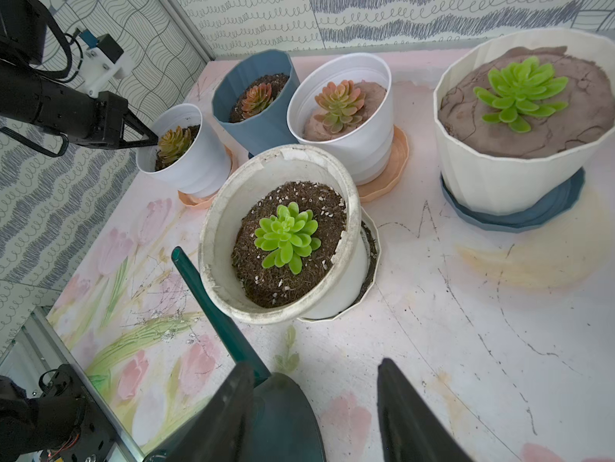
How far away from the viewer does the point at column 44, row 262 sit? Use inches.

23.0 in.

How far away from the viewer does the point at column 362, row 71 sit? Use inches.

12.6 in.

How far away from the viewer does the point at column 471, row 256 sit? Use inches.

11.6 in.

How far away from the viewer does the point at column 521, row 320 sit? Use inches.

10.1 in.

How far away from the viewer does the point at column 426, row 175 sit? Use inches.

13.8 in.

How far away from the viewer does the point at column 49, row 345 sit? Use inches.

20.7 in.

